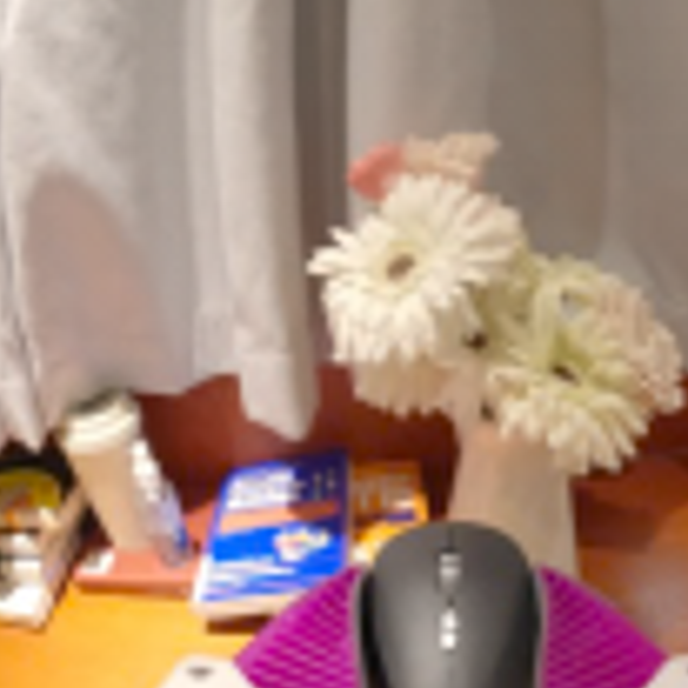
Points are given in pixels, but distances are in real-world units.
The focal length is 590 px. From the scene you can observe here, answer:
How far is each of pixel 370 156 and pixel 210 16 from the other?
16.8cm

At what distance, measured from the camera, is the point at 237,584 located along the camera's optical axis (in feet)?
1.60

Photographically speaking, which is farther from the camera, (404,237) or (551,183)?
(551,183)

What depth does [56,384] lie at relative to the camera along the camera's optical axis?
48.8cm

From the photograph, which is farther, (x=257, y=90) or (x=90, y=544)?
(x=90, y=544)

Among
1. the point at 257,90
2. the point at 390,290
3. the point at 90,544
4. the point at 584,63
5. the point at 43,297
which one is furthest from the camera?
the point at 90,544

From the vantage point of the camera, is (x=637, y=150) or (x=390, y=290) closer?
(x=390, y=290)

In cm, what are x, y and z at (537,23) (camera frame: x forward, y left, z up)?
(46.8, -17.0, 30.4)

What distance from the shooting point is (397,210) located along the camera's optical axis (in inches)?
13.62

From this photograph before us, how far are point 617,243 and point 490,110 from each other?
0.21 m

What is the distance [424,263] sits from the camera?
322 mm

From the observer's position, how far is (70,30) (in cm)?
37.9

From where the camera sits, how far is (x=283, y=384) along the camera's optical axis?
1.455 feet

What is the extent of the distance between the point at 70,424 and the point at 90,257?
0.16 metres

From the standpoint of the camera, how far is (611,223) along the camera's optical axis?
0.54 m

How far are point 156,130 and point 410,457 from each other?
0.45 metres

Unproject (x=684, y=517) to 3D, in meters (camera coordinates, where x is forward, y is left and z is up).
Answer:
(0.541, -0.366, -0.194)

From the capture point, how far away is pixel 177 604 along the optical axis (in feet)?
1.75

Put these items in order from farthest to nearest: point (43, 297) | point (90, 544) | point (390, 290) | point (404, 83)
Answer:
point (90, 544) > point (43, 297) > point (404, 83) > point (390, 290)

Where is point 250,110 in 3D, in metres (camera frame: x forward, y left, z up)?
(0.382, 0.070, 0.161)

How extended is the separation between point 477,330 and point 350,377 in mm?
315

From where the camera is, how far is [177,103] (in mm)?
501

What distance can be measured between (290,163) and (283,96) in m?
0.05
